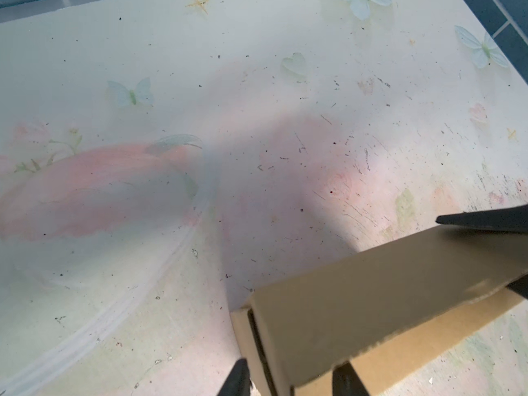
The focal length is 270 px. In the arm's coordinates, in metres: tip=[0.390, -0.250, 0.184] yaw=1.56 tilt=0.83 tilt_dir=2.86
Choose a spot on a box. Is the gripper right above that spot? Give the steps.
Box: at (364, 328)
Going straight down, the gripper lands at: (287, 370)
Error right in the image ~ 0.023 m
Error up in the image ~ 0.012 m
Image right, in the arm's axes = (cos(yaw), sin(yaw)) = (cos(1.56), sin(1.56)) = (0.011, 1.000)
Image up, in the arm's axes = (-sin(yaw), cos(yaw)) = (-1.000, 0.011)
Move = error right * image right + error up * image up = 0.023 * (0.011, 1.000) + 0.012 * (-1.000, 0.011) = (-0.012, 0.023) m
Goal = tip + move = (0.390, -0.250) + (-0.012, 0.023) = (0.378, -0.227) m
Distance to move = sqrt((-0.012)**2 + 0.023**2) = 0.026 m
Lined up (within 0.02 m)? 0.026 >= 0.02, so no
